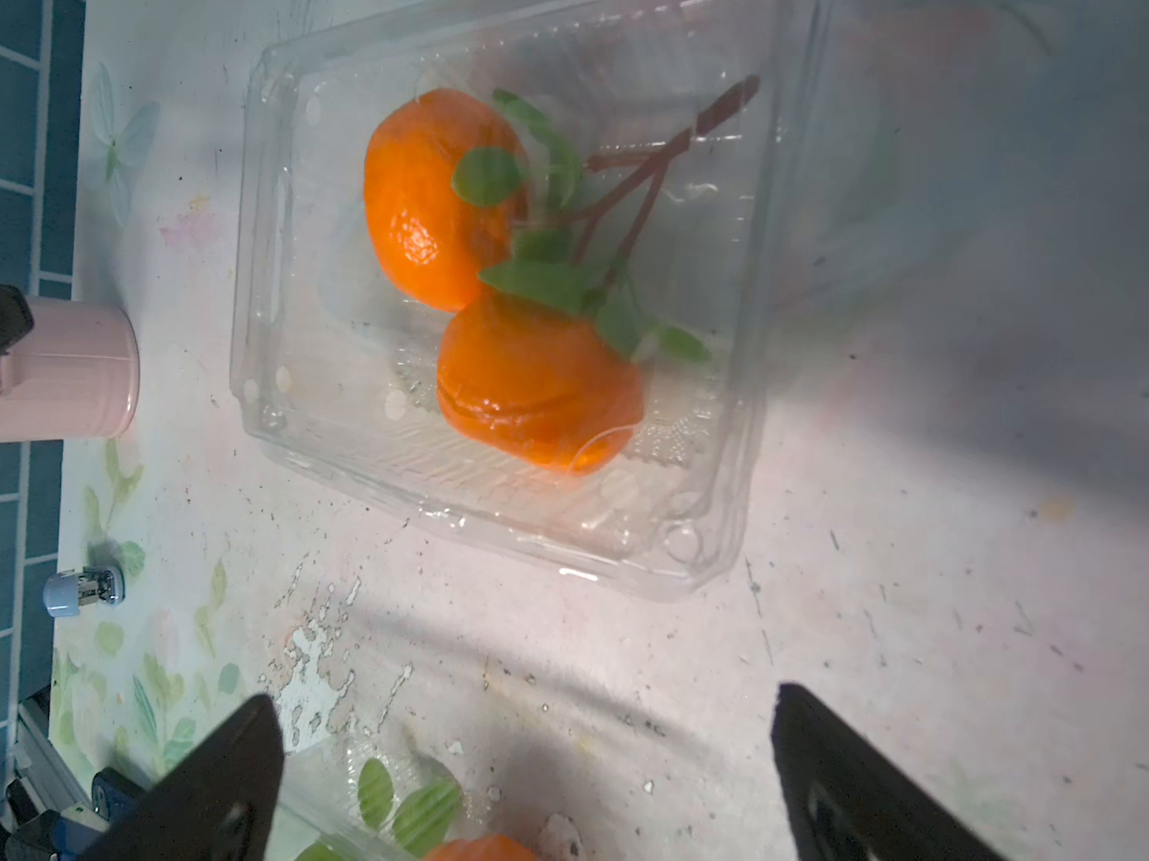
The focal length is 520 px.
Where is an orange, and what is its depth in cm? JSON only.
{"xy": [436, 237], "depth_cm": 15.2}
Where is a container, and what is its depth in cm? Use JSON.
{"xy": [622, 34], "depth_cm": 18.2}
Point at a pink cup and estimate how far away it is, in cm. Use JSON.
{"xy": [59, 388], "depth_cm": 33.5}
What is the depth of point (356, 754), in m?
0.260
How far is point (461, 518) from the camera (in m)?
0.224
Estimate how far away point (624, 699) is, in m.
0.187
